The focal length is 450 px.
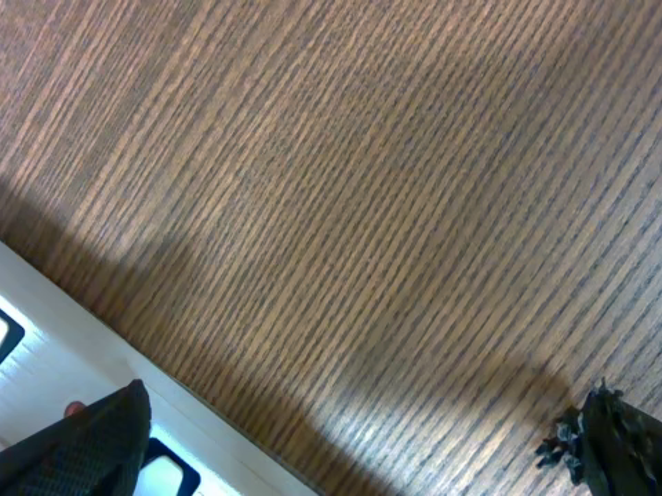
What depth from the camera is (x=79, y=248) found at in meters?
0.128

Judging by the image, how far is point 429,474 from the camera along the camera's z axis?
106mm

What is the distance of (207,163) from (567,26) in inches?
3.62

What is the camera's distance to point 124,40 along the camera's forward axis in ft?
0.403

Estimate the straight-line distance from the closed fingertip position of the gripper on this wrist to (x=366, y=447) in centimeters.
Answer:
2.1

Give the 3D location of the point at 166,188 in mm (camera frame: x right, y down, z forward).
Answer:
(-43, -16, 121)

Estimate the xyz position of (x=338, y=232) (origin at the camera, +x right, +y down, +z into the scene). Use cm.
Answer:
(0.2, -0.4, 11.0)

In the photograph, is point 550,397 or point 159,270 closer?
point 550,397

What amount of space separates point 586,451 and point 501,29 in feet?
0.310

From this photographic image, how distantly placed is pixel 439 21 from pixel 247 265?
0.075 m

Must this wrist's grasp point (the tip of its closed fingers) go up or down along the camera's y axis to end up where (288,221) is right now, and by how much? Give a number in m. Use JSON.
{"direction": "up", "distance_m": 0.041}

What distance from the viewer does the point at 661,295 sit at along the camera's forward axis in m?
0.092

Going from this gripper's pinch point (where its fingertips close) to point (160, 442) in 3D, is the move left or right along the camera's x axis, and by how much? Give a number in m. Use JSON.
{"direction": "left", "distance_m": 0.045}

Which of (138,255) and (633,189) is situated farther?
(138,255)

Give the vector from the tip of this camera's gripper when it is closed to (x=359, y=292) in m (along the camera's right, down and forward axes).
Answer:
(0.000, -0.024, 0.014)

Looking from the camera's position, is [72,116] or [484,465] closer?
[484,465]

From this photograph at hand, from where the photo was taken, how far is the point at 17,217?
133mm

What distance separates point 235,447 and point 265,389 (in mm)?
15

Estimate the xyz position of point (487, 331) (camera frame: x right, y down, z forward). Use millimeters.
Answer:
(37, 19, 102)

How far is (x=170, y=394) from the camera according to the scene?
11.4cm

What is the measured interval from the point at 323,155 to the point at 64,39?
0.081m

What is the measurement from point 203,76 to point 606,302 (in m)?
0.112

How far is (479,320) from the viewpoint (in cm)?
10.2

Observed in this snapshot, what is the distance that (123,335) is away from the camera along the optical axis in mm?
125

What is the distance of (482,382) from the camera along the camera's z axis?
0.102 metres
